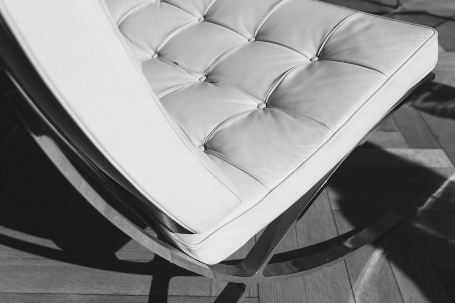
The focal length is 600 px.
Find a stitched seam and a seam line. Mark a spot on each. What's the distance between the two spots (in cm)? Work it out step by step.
Stitched seam: pixel (300, 167), depth: about 95.1 cm
Seam line: pixel (305, 116), depth: about 100.3 cm
Gap across the image: about 8.4 cm
Depth gap = 100.3 - 95.1 = 5.2 cm
Total distance = sqrt(gap across the image^2 + depth gap^2) = sqrt(8.4^2 + 5.2^2) = 9.9 cm
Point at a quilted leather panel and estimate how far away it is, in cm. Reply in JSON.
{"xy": [326, 91], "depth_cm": 102.5}
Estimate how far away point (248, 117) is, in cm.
103.6
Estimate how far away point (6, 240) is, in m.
1.32
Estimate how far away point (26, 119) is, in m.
0.78
